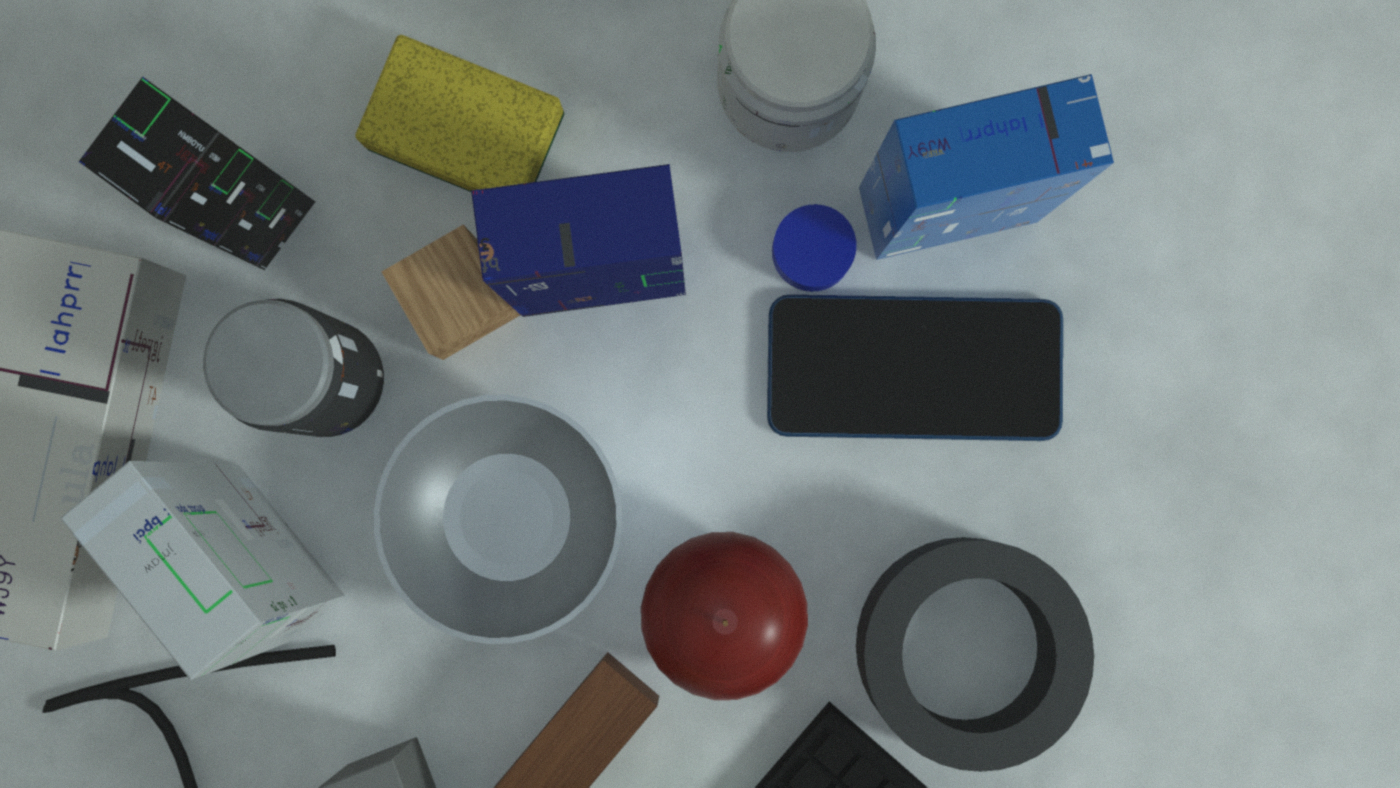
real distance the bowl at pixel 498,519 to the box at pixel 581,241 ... 20.7 centimetres
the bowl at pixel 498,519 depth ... 87.1 centimetres
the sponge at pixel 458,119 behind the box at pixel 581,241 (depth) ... 13.6 centimetres
